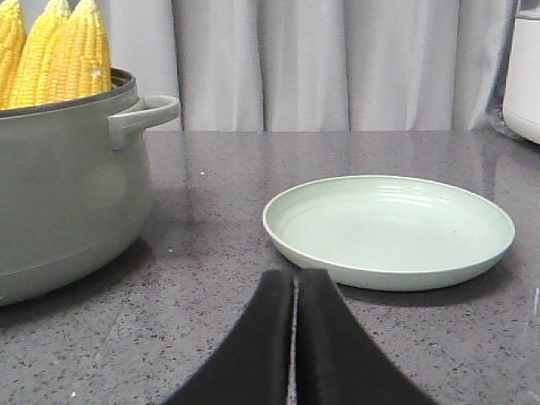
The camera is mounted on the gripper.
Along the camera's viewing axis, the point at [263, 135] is 82.8 centimetres out.
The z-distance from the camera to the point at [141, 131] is 39.5 centimetres.
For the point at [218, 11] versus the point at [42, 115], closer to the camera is the point at [42, 115].
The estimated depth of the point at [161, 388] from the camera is 31.3 centimetres.
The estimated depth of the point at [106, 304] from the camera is 39.5 centimetres.
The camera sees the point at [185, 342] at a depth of 35.2 centimetres.
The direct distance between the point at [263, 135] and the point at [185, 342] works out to 51.2 centimetres.
